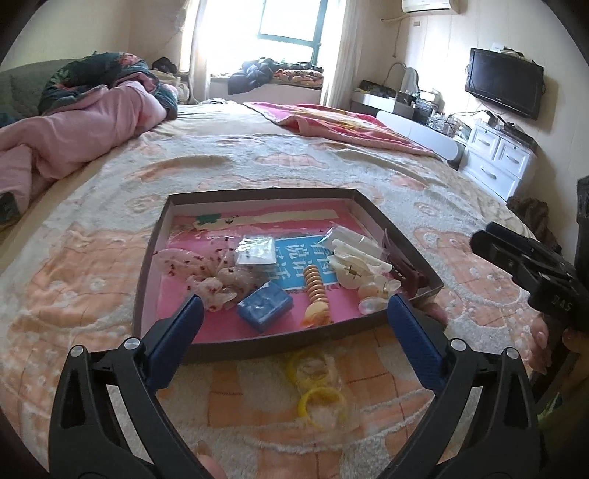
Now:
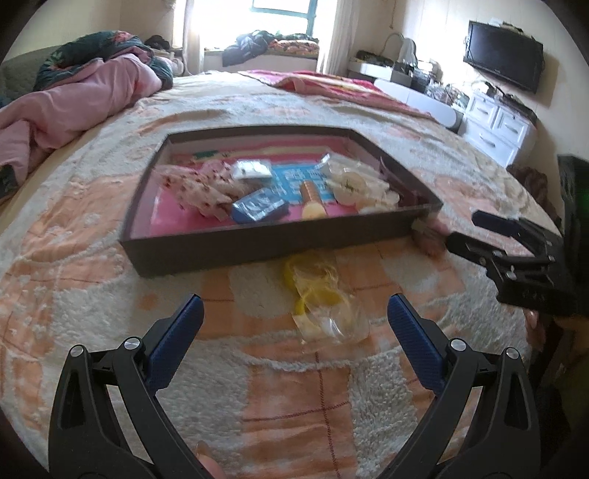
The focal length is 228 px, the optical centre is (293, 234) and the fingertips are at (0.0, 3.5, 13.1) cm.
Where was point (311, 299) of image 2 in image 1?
[311, 401]
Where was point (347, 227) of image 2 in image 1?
[348, 327]
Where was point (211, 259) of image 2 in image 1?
[220, 357]
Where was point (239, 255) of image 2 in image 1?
[246, 354]
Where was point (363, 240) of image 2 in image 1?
[363, 330]
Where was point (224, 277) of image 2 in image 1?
[233, 371]
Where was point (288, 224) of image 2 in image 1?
[292, 333]
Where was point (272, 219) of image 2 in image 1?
[276, 318]
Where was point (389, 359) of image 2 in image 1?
[376, 440]
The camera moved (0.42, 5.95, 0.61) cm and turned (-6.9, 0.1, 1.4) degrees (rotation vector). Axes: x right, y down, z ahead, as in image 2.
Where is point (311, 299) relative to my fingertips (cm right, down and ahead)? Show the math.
In image 1: (311, 401)
Lens distortion: too large to triangulate
Estimated depth ≈ 13.6 cm
Right of the camera = (x - centre x) * depth / focal length = (311 - 293) * 13.6 / 228 = 1.1 cm
Down from the camera = (y - centre y) * depth / focal length = (299 - 234) * 13.6 / 228 = 3.9 cm
Offset = (right, down, depth) - fingertips = (1.1, 3.9, 13.6) - (0.0, 3.5, 13.1) = (1.1, 0.4, 0.5) cm
Between the fingers? yes
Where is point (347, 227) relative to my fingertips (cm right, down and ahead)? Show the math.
In image 1: (348, 327)
Lens distortion: too large to triangulate
Estimated depth ≈ 17.3 cm
Right of the camera = (x - centre x) * depth / focal length = (347 - 293) * 17.3 / 228 = 4.1 cm
Down from the camera = (y - centre y) * depth / focal length = (227 - 234) * 17.3 / 228 = -0.5 cm
Offset = (right, down, depth) - fingertips = (4.1, -0.5, 17.3) - (0.0, 3.5, 13.1) = (4.1, -4.0, 4.2) cm
Between the fingers? no
